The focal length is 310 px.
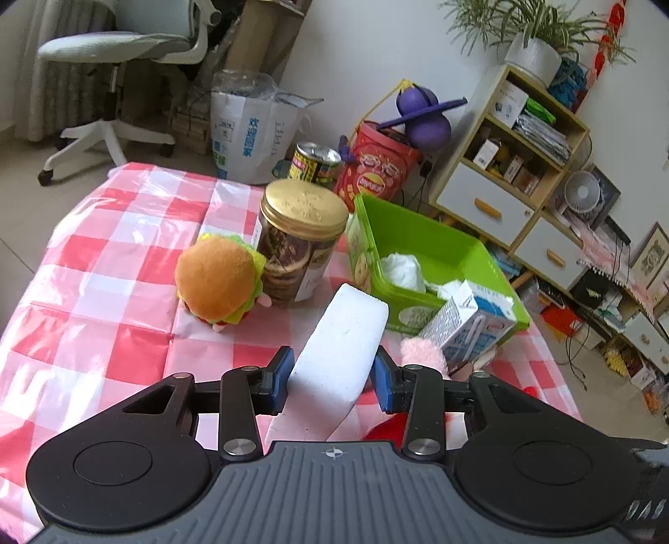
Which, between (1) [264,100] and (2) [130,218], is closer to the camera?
(2) [130,218]

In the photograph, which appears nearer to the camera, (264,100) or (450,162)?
(264,100)

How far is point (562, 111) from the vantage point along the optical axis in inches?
29.48

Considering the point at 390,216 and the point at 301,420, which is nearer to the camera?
the point at 301,420

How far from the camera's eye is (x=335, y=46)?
40.86 inches

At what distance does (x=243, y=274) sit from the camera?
0.247 metres

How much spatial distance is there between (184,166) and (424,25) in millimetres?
1108

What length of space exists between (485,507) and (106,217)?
1.414 feet

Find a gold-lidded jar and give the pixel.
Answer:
(301,247)

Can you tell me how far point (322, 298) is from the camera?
0.355 m

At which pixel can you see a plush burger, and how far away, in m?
(220,285), 0.235 m

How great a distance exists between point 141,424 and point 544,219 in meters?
1.300

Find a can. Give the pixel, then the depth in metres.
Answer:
[314, 163], 0.322 metres

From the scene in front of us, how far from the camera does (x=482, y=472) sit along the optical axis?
0.049 metres

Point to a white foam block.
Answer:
(339,347)

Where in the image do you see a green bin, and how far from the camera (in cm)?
[443, 251], 52.2 cm

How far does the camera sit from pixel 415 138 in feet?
3.315

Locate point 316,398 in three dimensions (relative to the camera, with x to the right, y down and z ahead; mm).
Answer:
(-7, 47, 120)

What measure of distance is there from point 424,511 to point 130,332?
0.272 m

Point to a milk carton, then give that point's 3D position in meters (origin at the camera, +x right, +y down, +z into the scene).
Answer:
(473, 327), at (0.136, 0.043, 0.281)

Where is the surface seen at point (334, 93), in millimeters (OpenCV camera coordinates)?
(5, -809, 1167)

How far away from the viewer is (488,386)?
8.7cm

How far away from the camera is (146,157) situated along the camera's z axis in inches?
39.54
